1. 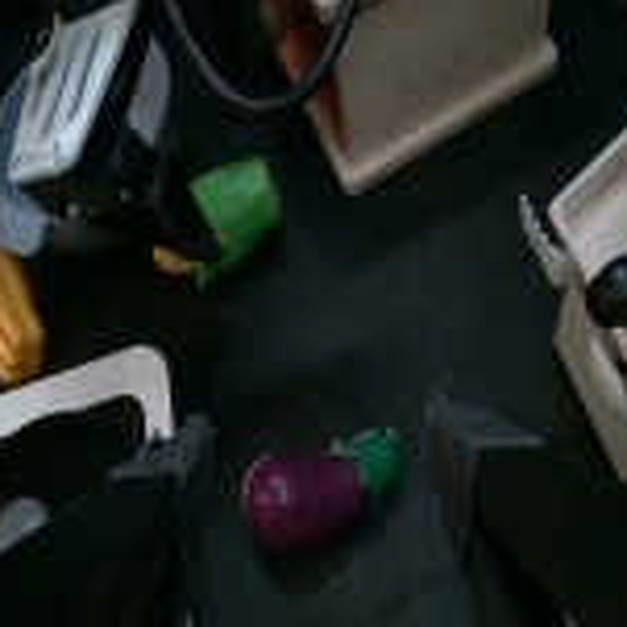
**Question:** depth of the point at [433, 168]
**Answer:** Roughly 41.1 cm

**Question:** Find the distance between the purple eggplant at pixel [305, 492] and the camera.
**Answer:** Roughly 30.3 cm

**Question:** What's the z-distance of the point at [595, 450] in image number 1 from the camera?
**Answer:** Roughly 31.9 cm

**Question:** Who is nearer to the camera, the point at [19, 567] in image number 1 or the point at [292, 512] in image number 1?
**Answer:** The point at [19, 567] in image number 1

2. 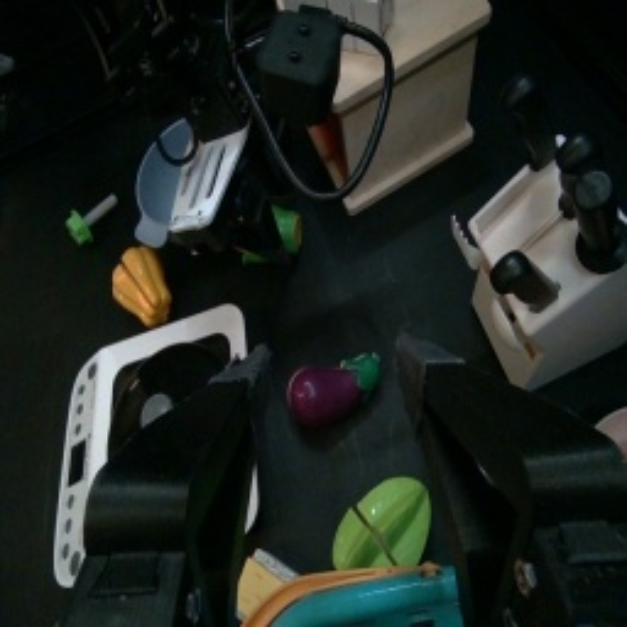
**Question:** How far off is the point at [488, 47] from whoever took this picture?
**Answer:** Roughly 47.3 cm

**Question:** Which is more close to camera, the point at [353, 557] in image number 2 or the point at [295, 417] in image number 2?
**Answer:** The point at [353, 557] in image number 2

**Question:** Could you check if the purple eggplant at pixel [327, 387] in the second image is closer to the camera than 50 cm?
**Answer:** Yes

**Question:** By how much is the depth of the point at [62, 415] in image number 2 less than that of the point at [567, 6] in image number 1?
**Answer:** 8.2 cm

